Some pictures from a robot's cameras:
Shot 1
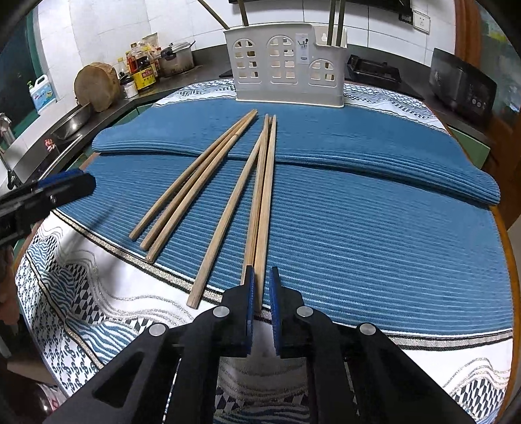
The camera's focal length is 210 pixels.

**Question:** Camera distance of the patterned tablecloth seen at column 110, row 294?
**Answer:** About 13.0 cm.

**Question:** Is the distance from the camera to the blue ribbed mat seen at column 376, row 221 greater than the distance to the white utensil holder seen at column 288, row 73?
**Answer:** No.

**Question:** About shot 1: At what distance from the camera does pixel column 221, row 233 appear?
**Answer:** About 15.5 cm.

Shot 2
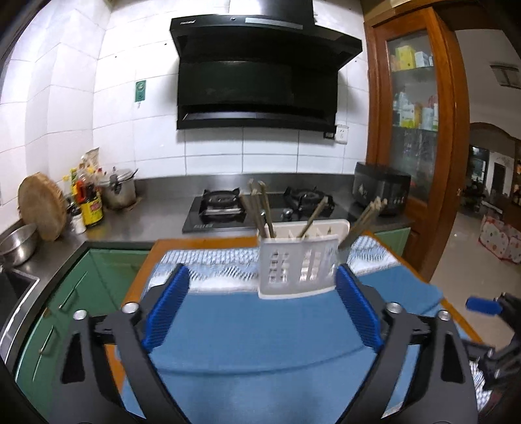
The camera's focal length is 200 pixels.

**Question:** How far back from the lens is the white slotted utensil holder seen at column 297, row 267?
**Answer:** About 36.7 cm.

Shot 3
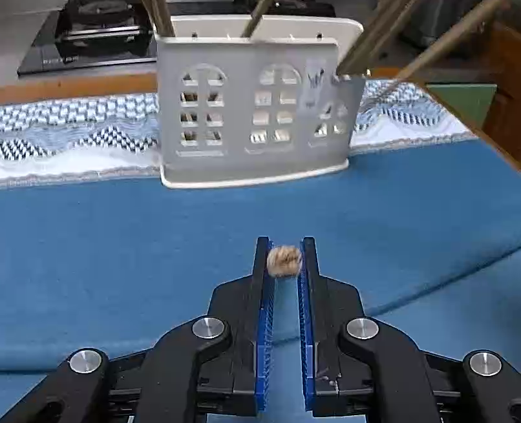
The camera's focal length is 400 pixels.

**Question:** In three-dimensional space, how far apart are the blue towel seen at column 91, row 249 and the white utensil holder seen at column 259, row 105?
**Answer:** About 18.2 cm.

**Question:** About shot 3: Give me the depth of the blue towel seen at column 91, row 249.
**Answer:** About 29.8 cm.

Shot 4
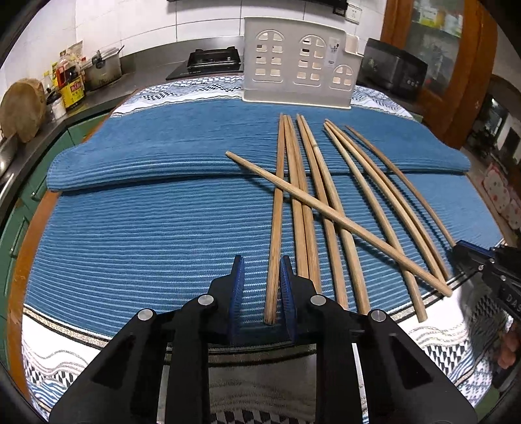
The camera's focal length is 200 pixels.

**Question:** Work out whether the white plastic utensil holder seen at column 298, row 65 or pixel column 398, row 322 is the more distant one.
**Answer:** The white plastic utensil holder seen at column 298, row 65.

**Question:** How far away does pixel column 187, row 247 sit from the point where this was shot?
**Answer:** About 13.3 cm.

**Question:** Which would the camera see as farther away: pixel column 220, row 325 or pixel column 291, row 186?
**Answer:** Pixel column 291, row 186.

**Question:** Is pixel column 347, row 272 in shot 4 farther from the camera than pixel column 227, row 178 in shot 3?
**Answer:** No.

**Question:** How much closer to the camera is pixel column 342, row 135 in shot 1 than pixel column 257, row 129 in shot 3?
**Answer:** 11.3 cm.

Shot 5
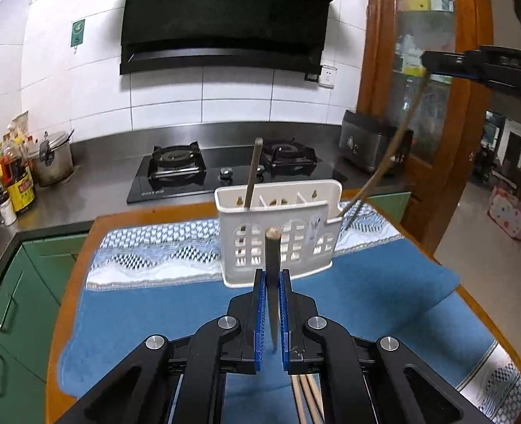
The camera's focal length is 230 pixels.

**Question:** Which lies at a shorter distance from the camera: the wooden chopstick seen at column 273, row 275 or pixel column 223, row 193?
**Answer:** The wooden chopstick seen at column 273, row 275.

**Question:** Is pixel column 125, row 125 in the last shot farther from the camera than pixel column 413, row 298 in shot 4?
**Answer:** Yes.

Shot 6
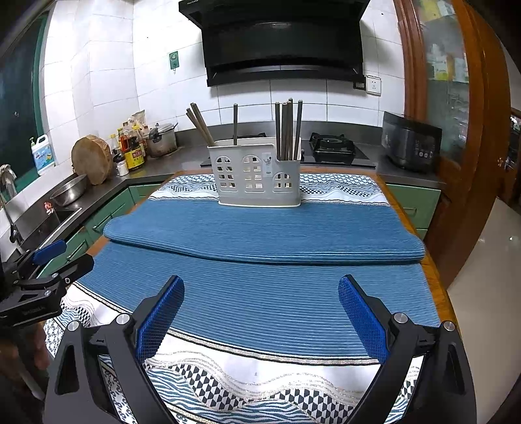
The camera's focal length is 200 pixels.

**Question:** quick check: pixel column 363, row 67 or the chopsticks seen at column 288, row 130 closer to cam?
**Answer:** The chopsticks seen at column 288, row 130.

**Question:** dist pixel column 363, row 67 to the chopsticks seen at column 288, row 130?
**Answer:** About 103.5 cm.

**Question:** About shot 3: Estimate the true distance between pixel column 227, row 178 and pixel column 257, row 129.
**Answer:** About 5.7 cm.

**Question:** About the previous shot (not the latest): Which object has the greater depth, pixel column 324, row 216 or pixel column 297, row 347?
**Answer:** Pixel column 324, row 216.

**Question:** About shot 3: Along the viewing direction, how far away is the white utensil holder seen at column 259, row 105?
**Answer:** About 32.5 cm.

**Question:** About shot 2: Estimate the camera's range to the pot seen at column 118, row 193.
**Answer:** About 80.1 cm.

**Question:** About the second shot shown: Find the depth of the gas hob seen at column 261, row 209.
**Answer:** About 31.8 cm.

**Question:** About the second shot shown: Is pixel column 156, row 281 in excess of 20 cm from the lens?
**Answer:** Yes.

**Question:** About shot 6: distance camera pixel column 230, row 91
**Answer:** About 102.6 cm.

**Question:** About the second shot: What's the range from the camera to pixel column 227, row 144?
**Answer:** About 106.9 cm.

